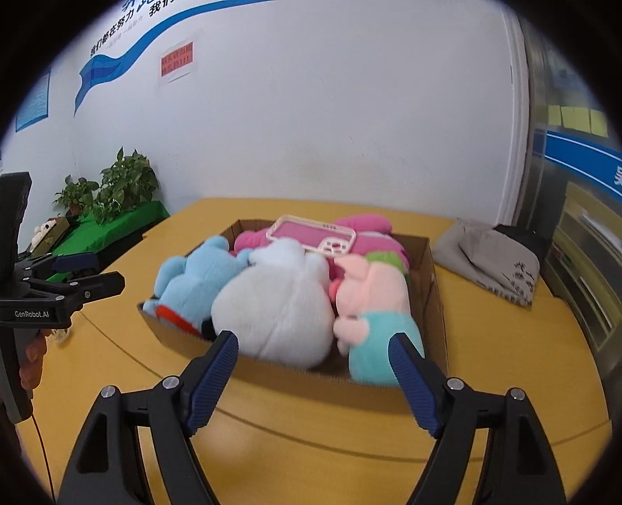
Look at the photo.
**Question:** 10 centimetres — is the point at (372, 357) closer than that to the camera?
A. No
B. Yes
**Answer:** A.

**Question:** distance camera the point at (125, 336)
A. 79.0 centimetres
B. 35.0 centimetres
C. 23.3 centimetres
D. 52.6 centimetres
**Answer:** B.

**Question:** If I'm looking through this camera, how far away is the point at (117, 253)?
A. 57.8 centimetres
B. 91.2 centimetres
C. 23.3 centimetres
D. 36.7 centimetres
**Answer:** B.

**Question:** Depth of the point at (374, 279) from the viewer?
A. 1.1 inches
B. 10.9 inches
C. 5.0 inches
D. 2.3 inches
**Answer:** B.

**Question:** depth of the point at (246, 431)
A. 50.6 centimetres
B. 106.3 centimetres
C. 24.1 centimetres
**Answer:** C.

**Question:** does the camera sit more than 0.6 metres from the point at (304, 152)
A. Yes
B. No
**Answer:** A.

